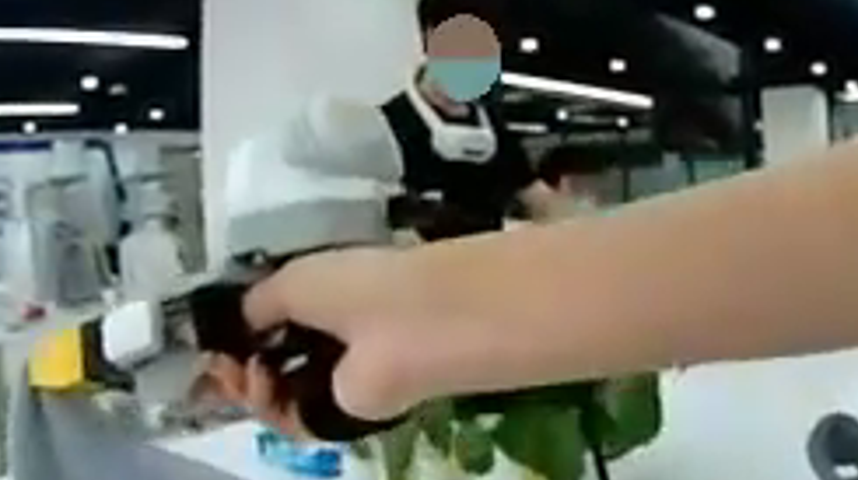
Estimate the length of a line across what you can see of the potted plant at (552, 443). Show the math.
Actual span: about 30.1 cm
Opposite edges: (378, 466), (660, 430)
Span in the image = sqrt((660 - 378)^2 + (466 - 430)^2) = 284 px
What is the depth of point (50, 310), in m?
2.788
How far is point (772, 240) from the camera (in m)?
0.209
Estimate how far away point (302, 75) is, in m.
3.331
